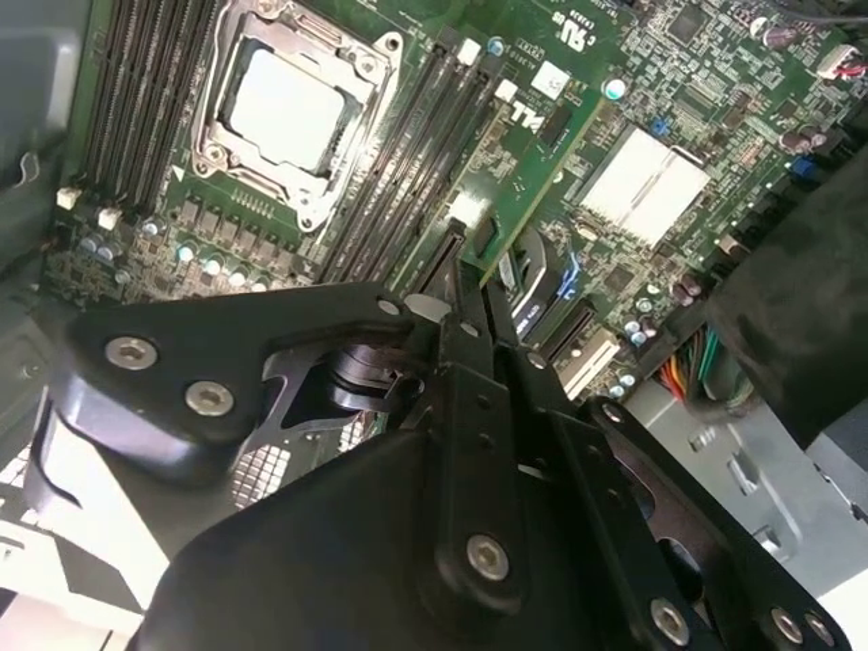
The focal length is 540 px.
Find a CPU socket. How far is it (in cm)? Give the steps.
Pixel: (296, 98)
Endpoints: (203, 89), (369, 137)
Span in the image = sqrt((369 - 203)^2 + (137 - 89)^2) = 173 px
Actual span ≈ 7.6 cm
Depth = focal length * actual span / span in the image = 540 * 7.6 / 173 = 23.7 cm
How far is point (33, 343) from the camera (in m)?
0.252
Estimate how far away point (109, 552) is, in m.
0.074
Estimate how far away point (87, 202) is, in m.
0.255
